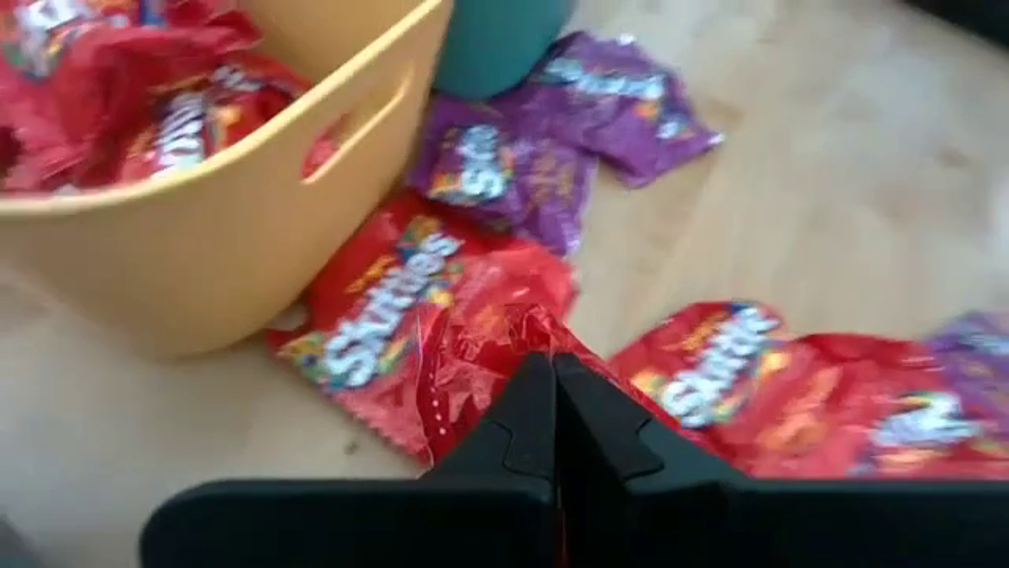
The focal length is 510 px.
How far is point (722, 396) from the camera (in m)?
0.16
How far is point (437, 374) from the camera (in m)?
0.14
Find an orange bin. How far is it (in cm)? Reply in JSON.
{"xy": [180, 254], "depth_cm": 9.2}
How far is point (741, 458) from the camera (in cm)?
14.7
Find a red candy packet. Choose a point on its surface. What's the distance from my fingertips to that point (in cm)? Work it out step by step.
Where the fingertips would meet: at (556, 379), depth ≈ 11.0 cm
Red candy packet: at (421, 270), depth ≈ 16.0 cm
Forward = object depth − fingertip depth = 16.0 − 11.0 = 5.0 cm
Right of the fingertips ≈ -3.7 cm
Down from the fingertips ≈ -2.5 cm
Straight-line distance = √(forward² + right² + down²) = √(5.0² + (-3.7)² + (-2.5)²) = 6.7 cm
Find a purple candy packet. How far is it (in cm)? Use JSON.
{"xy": [502, 172], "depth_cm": 18.8}
